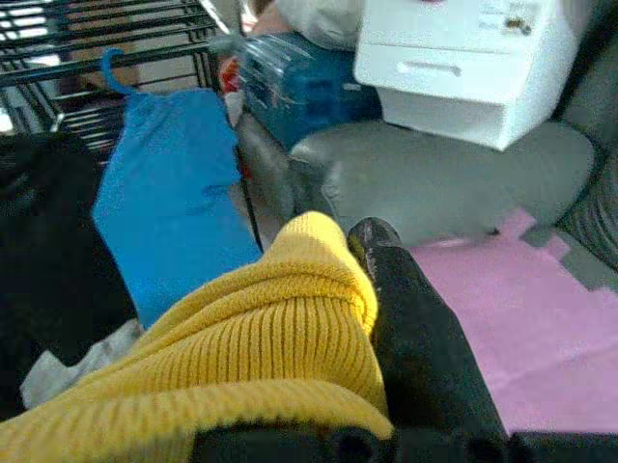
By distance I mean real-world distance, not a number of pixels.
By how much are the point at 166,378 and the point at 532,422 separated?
564 mm

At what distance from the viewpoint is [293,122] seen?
96.5cm

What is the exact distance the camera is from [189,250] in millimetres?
696

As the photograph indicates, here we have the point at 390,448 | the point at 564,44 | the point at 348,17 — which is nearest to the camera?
the point at 390,448

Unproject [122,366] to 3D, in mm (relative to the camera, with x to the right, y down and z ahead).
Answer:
(-34, 26, 70)

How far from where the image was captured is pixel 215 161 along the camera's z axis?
761 millimetres

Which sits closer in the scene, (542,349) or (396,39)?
(542,349)

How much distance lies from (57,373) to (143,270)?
30.6 centimetres

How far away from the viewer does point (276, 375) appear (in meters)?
0.066

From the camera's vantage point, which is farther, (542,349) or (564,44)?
(564,44)

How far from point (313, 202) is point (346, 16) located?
44.5 cm

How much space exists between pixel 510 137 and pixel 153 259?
0.712m

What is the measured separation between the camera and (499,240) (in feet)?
2.433

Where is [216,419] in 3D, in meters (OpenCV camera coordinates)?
(-0.014, 0.029, 0.057)

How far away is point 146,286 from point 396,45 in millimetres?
653

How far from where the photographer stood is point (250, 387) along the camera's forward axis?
0.062 meters

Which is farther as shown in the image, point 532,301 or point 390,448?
point 532,301

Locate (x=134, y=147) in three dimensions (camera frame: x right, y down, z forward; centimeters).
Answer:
(-27.5, -12.2, 60.7)

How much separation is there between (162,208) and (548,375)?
0.638 meters

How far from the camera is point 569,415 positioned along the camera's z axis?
490 millimetres

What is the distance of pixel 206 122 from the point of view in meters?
0.748

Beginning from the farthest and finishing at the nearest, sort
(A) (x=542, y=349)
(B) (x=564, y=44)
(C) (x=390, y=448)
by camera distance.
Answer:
(B) (x=564, y=44), (A) (x=542, y=349), (C) (x=390, y=448)

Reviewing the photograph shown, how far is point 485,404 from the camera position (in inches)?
2.56
